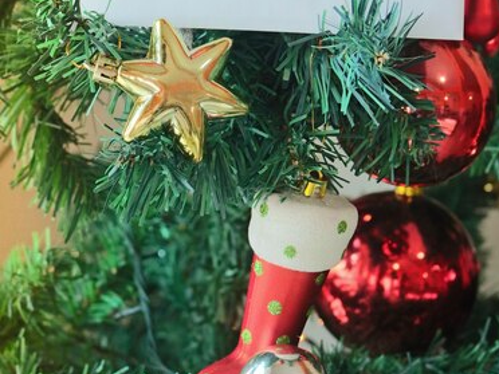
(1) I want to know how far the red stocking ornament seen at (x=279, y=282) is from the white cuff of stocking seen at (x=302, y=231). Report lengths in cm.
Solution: approximately 3.1 cm
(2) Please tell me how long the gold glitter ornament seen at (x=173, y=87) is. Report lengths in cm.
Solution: approximately 6.7 cm
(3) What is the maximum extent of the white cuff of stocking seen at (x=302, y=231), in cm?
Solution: approximately 4.8 cm
